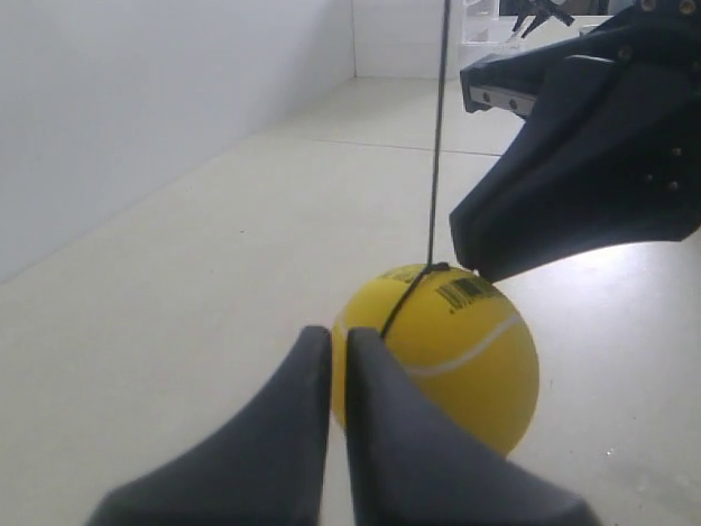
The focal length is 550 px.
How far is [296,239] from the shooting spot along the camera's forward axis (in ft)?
1.888

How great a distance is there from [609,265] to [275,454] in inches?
19.52

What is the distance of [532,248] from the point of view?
197mm

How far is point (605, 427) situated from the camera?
350 millimetres

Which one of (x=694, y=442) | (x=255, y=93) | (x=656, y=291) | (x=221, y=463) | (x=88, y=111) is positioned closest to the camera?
(x=221, y=463)

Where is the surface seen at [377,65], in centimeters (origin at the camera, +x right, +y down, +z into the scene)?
(5.6, -41.1, 113.6)

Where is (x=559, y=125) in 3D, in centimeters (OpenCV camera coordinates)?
(7.0, -4.7, 18.6)

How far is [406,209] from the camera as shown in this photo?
2.032ft

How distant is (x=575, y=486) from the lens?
0.317 metres

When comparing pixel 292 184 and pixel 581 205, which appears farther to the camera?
pixel 292 184

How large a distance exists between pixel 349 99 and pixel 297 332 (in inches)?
26.73

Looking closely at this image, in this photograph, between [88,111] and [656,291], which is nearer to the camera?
[656,291]

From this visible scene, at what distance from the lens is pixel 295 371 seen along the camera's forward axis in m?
0.094

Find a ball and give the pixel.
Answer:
(466, 353)

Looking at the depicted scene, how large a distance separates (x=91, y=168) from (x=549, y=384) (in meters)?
0.512

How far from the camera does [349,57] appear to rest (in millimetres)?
1120

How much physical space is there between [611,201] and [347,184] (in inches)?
20.24

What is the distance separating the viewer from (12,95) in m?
0.506
